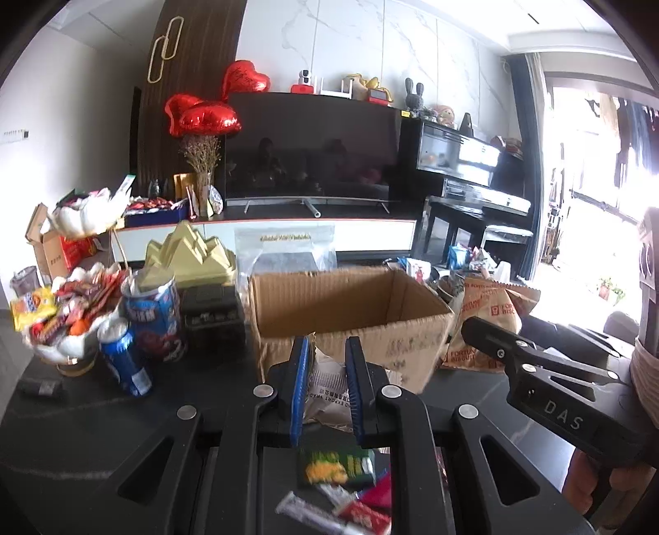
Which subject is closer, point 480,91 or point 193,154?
point 193,154

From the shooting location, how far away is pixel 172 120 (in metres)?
1.11

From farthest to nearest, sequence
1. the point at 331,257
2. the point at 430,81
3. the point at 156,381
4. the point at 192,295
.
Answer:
the point at 430,81 > the point at 331,257 > the point at 192,295 > the point at 156,381

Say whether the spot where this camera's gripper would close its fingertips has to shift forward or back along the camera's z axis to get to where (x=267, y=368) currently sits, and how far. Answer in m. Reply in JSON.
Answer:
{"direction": "forward", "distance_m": 0.097}

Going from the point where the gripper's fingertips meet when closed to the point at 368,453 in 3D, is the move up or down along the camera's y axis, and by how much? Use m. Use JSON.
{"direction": "down", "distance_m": 0.175}

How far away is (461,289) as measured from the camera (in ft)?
1.93

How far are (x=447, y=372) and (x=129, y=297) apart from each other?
20.77 inches

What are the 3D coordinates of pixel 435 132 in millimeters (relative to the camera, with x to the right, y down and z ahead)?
(771, -1038, 1449)

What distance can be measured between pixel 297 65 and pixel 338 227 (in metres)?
1.20

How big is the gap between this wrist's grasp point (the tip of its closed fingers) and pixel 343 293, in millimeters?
256

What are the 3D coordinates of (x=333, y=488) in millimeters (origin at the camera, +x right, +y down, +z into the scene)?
(8, 229, 207)

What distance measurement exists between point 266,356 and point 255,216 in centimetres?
126.4

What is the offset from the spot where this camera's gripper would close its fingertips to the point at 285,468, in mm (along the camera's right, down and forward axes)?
(-48, 187, 104)

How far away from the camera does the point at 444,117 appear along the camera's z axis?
154.9 centimetres

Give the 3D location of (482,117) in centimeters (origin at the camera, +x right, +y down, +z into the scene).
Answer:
(148.3, -154.1, 169.3)

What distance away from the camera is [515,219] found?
5.499 ft

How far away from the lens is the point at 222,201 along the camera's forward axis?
4.692 feet

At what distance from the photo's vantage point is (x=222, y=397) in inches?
12.50

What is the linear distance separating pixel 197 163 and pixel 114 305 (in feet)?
4.32

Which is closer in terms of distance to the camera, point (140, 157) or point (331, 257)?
point (331, 257)

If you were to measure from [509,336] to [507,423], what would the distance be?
0.31 meters

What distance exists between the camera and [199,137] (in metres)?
1.16

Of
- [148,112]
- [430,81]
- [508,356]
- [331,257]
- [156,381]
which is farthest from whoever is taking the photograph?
[430,81]

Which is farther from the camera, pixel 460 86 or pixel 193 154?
pixel 460 86

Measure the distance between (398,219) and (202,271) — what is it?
4.458 ft

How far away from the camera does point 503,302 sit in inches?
5.56

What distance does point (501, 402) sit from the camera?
315 mm
